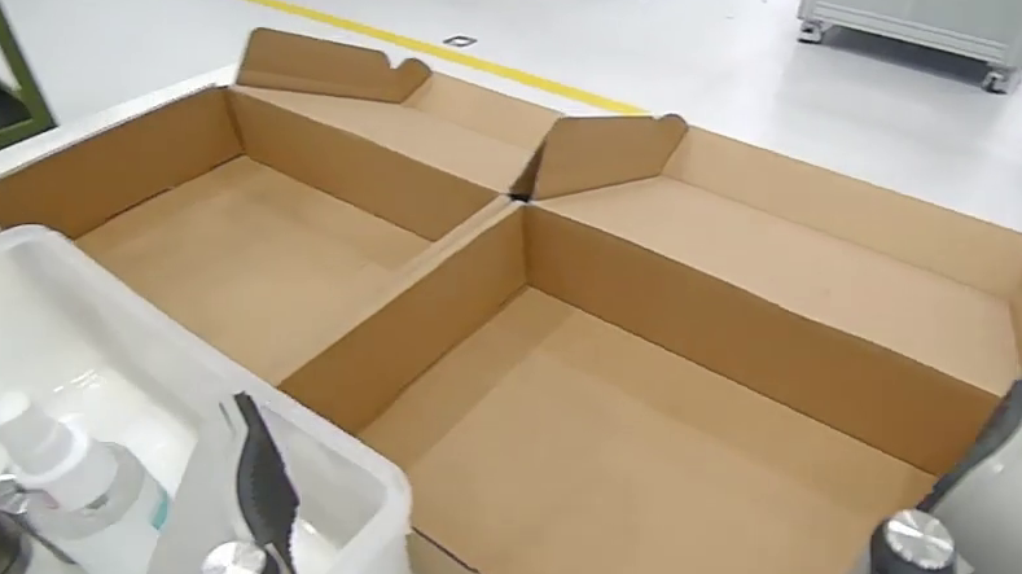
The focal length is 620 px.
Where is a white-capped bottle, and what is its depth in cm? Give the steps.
Position in the image: (96, 500)
Endpoints: (39, 531), (113, 443)
Size in pixels = √((113 − 39)² + (531 − 443)²) = 115 px
Real size ≈ 4.1 cm
Distance from the camera = focal length × real size ÷ size in pixels = 620 × 4.1 ÷ 115 = 22.1 cm
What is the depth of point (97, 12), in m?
2.502
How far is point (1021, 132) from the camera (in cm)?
207.2
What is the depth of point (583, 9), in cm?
273.6
